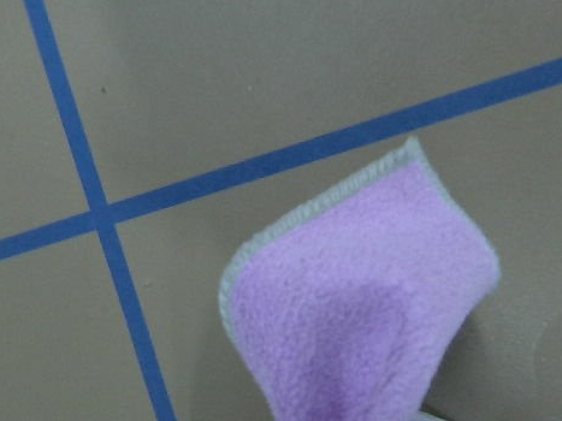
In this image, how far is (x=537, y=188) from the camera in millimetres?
239

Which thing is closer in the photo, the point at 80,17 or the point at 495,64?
the point at 495,64

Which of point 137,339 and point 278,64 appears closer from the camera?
point 278,64

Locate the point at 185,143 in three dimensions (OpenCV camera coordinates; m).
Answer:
(-0.045, -0.031, 0.261)

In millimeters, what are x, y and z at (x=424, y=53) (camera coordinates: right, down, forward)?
(61, -67, 240)

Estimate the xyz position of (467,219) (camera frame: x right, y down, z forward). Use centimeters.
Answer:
(8.1, 0.4, 24.3)

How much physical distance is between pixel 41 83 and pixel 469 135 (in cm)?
20.2

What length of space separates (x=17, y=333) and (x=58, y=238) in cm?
5.7

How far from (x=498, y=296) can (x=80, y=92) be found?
0.21 metres

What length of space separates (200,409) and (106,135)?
0.466 ft

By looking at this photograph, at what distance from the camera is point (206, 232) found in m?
0.26

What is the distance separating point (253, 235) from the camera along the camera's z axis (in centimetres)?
26.1

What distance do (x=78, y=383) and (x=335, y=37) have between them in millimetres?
211

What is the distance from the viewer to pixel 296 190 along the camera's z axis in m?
0.26

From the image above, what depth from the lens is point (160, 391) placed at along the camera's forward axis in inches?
10.88

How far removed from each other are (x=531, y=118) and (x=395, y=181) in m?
0.06

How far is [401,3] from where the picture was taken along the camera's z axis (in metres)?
0.24

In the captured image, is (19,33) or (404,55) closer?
(404,55)

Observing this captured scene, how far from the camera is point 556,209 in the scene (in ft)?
0.79

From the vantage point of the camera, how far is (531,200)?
0.788 ft

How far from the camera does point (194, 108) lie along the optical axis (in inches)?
10.16
